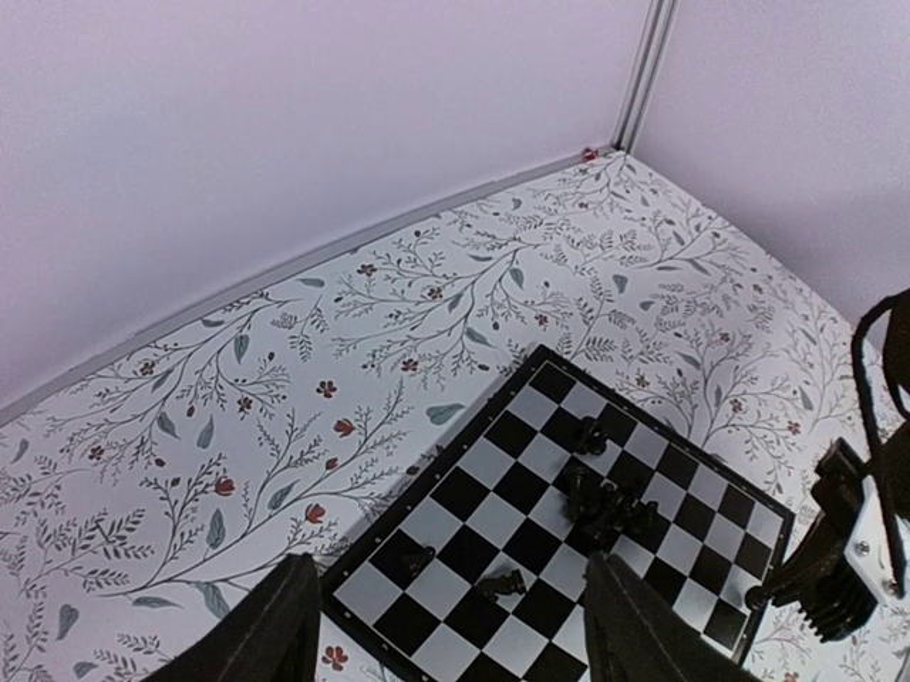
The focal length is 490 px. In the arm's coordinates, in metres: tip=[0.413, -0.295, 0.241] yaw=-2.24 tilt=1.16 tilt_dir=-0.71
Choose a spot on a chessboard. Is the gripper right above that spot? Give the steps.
Chessboard: at (459, 588)
Going straight down, the gripper lands at: (417, 646)
Error right in the image ≈ 0.027 m
Error up in the image ≈ 0.039 m
Image right, in the arm's axes = (cos(yaw), sin(yaw)) = (cos(-2.24), sin(-2.24)) = (-0.620, -0.784)
Image up, in the arm's axes = (-sin(yaw), cos(yaw)) = (0.784, -0.620)
Move = error right × image right + error up × image up = 0.027 × (-0.620, -0.784) + 0.039 × (0.784, -0.620) = (0.014, -0.045) m
Goal = tip + move = (0.413, -0.295) + (0.014, -0.045) = (0.427, -0.340) m
Length of the move = √(0.014² + (-0.045)²) = 0.047 m
Lined up (within 0.02 m)? 0.047 ≥ 0.02, so no
